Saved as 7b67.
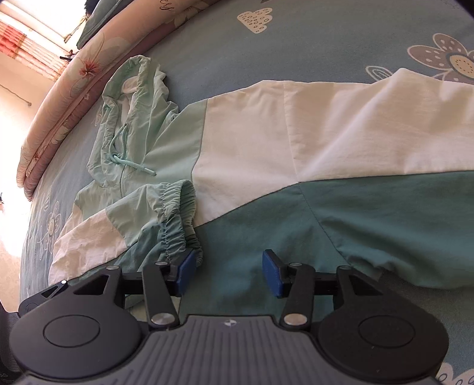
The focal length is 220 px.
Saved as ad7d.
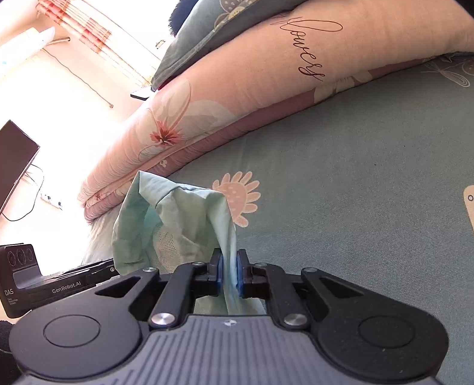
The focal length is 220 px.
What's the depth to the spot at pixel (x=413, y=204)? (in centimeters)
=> 18.0
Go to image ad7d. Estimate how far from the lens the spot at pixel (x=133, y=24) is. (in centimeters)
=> 156.7
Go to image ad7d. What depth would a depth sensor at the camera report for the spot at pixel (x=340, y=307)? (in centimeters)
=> 5.7
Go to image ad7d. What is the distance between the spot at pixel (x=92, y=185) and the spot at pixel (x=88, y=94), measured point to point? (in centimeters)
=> 163.8
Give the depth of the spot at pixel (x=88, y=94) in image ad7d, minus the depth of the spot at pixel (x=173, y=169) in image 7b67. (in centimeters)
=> 149.3
